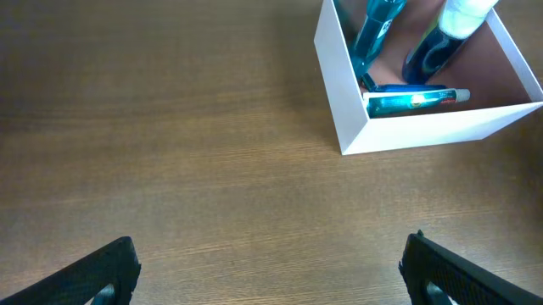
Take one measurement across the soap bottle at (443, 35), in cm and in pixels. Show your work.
Actual size ≈ 4.1 cm
Opposite edges: (430, 25), (459, 46)
Size in the image = sqrt((459 - 430)^2 + (46 - 25)^2) = 36 px
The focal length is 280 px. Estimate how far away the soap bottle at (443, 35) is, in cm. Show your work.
Distance from the camera = focal length * actual size / size in the image = 280 * 4.1 / 36 = 31.9 cm
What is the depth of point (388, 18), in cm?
29.1
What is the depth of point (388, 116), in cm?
37.4
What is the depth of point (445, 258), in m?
0.074
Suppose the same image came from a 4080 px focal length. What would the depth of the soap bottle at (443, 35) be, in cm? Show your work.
Distance from the camera = focal length * actual size / size in the image = 4080 * 4.1 / 36 = 464.7 cm
